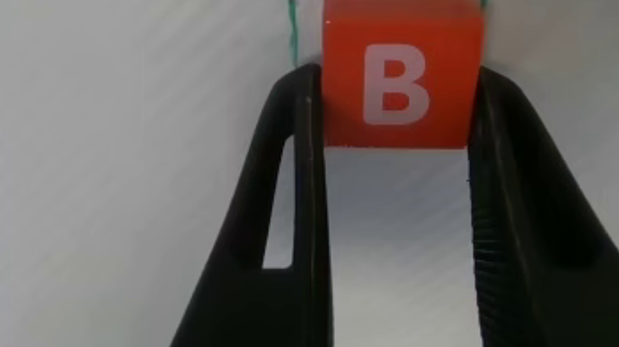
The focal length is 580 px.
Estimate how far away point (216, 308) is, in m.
0.08
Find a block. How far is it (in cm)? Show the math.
Position in the image: (401, 36)
Opposite edges: (322, 67), (477, 67)
Span in the image = 477 - 322 = 155 px
Real span ≈ 2.9 cm
Distance = focal length · real span / span in the image = 580 · 2.9 / 155 = 10.9 cm
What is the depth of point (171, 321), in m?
0.17
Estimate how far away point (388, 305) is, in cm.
16.5
